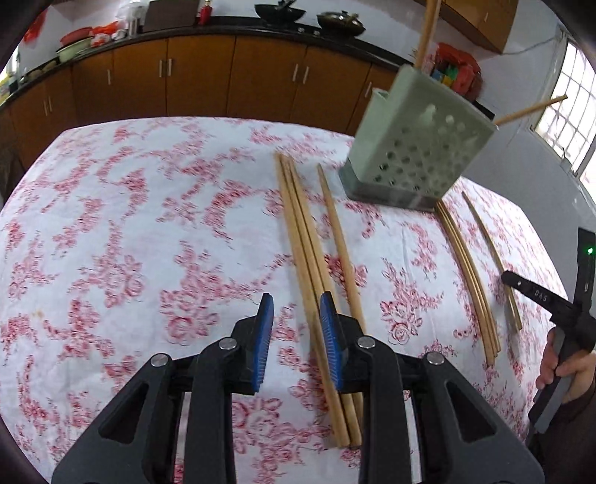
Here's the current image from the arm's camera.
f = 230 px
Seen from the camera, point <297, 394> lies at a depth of 11 cm.
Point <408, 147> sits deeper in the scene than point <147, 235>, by 3 cm.
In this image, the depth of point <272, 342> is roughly 13 cm.
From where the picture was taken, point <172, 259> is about 14 cm away.
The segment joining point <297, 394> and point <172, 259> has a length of 12 cm.
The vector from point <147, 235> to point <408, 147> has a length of 23 cm.
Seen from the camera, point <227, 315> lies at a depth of 13 cm.
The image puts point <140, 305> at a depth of 12 cm.
